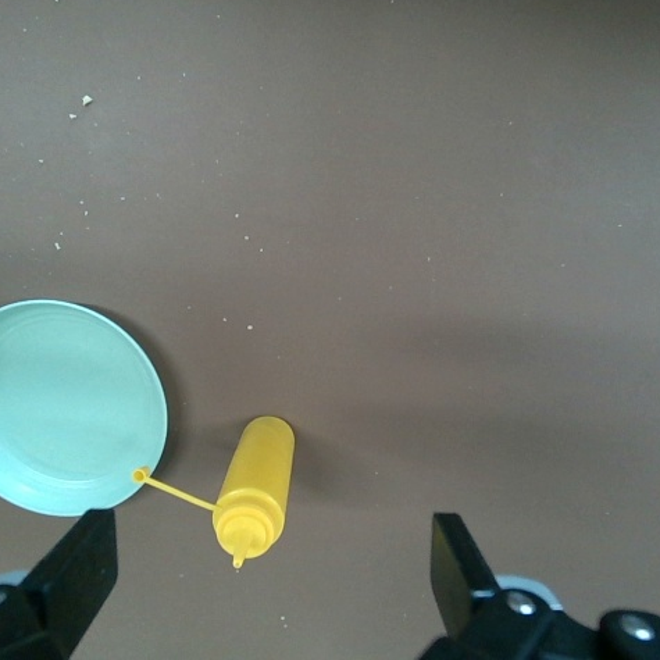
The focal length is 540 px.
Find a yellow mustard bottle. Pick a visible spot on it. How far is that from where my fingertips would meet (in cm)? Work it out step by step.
Where the fingertips would meet: at (279, 524), depth ≈ 16.4 cm
Yellow mustard bottle: at (250, 506), depth ≈ 34.8 cm
Ahead = object depth − fingertip depth = 34.8 − 16.4 = 18.4 cm
Right of the fingertips ≈ -3.1 cm
Down from the fingertips ≈ 5.5 cm
Distance = √(ahead² + right² + down²) = √(18.4² + (-3.1)² + 5.5²) = 19.5 cm
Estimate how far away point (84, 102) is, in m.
0.44
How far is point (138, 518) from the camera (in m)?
0.51
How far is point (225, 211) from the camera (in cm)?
45.0
